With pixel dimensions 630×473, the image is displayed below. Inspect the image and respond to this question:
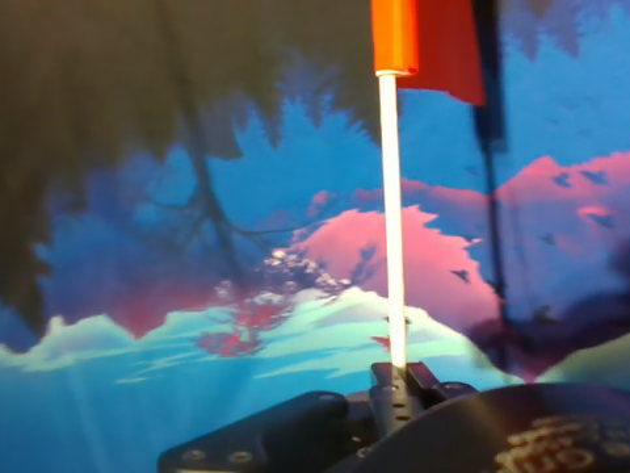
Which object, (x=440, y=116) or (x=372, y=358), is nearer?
(x=440, y=116)

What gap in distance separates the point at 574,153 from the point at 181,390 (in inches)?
14.96

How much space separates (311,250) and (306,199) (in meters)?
0.041

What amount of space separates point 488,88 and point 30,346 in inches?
19.58

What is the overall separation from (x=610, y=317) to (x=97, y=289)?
1.408ft

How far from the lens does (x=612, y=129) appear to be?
0.380 meters

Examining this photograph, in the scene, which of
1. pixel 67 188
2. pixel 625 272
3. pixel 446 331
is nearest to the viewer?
pixel 625 272

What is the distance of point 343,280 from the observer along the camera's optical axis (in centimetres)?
46.2

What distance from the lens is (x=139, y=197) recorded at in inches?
20.37

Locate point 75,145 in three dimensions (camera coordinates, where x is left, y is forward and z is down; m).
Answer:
(0.215, 0.531, -0.082)

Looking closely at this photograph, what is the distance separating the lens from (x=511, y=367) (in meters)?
0.428

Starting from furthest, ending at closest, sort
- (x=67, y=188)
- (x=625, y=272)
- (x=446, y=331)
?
(x=67, y=188) → (x=446, y=331) → (x=625, y=272)

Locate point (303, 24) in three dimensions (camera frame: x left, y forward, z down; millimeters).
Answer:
(8, 437, -156)

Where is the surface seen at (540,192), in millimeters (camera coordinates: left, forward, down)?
(-150, 401, -29)

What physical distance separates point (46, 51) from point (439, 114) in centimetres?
34.9

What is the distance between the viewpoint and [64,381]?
23.29 inches

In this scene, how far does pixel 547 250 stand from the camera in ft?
1.331

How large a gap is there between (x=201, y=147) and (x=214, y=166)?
0.019 m

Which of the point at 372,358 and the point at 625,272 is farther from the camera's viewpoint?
the point at 372,358

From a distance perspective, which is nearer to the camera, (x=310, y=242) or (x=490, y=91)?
(x=490, y=91)

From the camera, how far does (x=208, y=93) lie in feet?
1.559

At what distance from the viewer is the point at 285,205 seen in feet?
1.537

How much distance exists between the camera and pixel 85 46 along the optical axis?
0.506m
